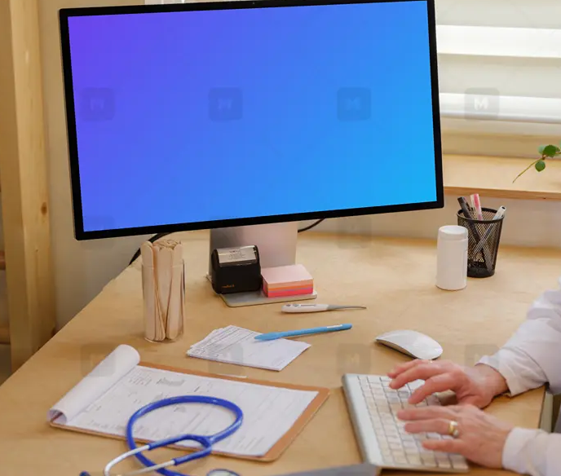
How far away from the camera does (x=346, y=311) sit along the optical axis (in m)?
1.71

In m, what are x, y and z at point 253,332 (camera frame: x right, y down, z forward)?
(-0.04, 0.15, 1.61)

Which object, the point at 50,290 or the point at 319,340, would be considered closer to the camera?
the point at 319,340

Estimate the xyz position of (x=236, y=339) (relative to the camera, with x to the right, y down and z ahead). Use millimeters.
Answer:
(-70, 159, 1577)

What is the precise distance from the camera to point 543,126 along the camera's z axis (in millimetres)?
2258

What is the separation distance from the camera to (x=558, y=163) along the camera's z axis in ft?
7.37

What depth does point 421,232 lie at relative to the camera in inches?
84.5

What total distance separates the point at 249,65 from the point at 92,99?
27 centimetres

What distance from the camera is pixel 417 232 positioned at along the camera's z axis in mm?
2149

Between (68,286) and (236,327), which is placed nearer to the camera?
(236,327)

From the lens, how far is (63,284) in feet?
7.18

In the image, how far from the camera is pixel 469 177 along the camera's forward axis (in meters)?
2.14

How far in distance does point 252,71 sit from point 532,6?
828 millimetres

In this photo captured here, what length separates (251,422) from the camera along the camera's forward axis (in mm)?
1301

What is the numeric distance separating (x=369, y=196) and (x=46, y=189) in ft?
2.43

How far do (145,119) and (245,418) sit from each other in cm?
57

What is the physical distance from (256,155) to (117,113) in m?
0.24

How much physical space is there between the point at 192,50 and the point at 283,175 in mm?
261

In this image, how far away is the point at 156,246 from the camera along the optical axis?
1560mm

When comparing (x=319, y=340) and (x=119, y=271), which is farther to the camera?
(x=119, y=271)

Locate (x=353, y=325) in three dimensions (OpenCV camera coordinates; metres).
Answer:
(0.12, 0.14, 1.65)
